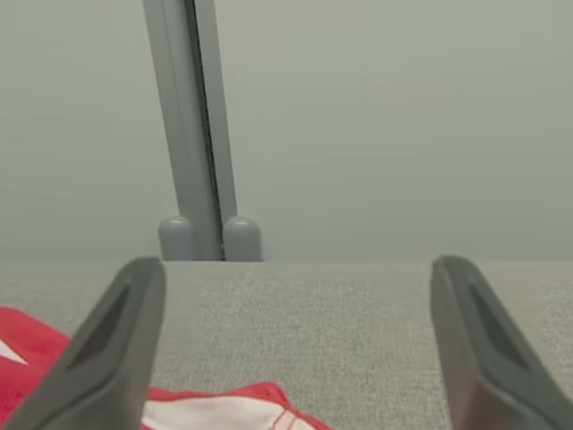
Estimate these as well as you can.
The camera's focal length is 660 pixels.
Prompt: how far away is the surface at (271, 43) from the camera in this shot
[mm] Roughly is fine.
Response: 623 mm

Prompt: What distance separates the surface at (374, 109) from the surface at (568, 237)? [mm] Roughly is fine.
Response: 241 mm

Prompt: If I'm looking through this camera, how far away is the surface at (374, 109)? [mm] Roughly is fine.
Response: 639 mm

